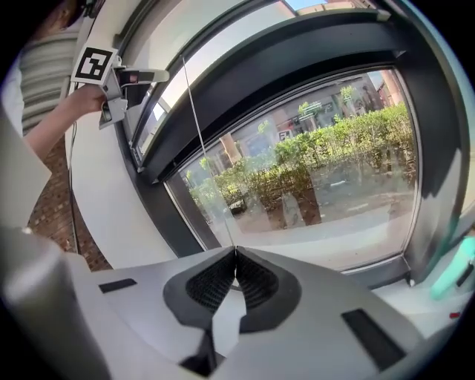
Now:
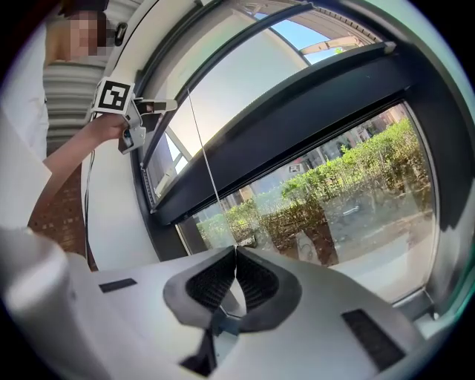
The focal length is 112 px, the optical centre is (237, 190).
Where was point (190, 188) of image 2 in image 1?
[177, 134]
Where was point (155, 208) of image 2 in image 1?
[142, 166]
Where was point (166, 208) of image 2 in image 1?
[153, 165]
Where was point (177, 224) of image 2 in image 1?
[165, 182]
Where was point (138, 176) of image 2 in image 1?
[123, 139]
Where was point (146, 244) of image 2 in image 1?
[137, 206]
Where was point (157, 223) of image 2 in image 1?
[146, 182]
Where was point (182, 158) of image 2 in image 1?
hidden
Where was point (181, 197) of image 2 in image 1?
[168, 145]
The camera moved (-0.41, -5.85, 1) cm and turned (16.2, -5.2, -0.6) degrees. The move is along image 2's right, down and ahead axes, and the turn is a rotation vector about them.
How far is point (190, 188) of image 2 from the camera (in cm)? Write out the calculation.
In image 1: (177, 134)
Lens distortion: too large to triangulate
Depth ≈ 25.7 cm
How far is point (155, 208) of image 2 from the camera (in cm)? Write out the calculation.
In image 1: (142, 166)
Lens distortion: too large to triangulate
Depth ≈ 36.8 cm
